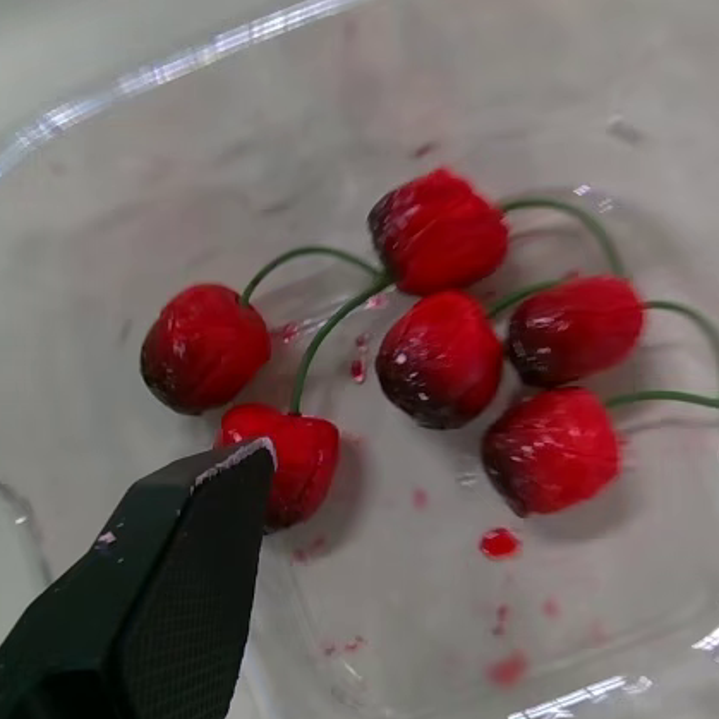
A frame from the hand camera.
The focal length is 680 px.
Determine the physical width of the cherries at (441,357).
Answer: I'd say 0.028 metres.
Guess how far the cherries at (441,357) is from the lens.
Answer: Depth: 0.146 metres.
